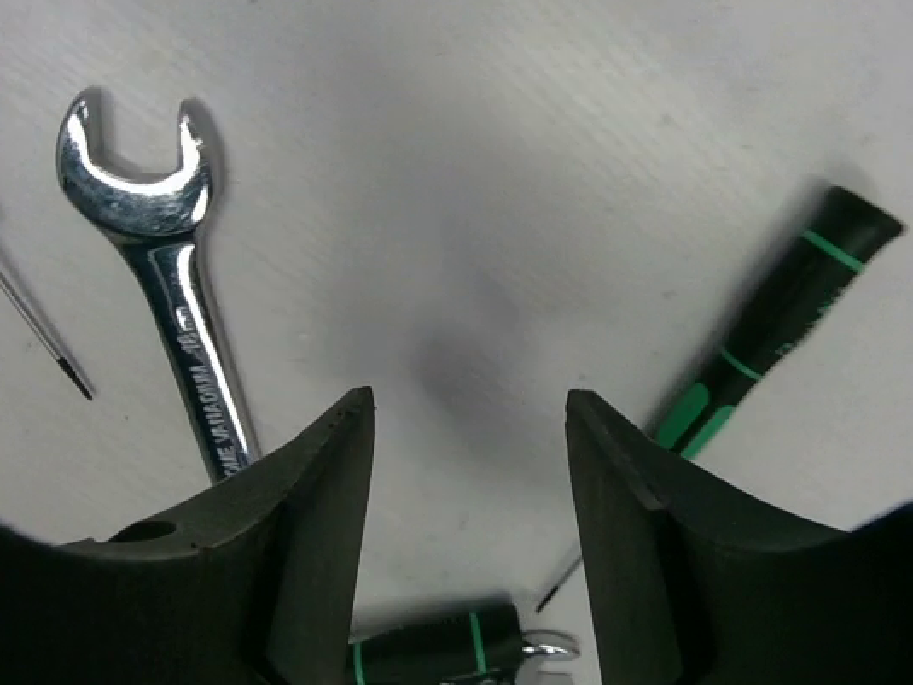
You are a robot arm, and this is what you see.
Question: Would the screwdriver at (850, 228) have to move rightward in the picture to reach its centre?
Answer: no

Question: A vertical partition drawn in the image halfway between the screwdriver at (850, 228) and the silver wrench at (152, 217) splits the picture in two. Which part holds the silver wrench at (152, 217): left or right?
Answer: left

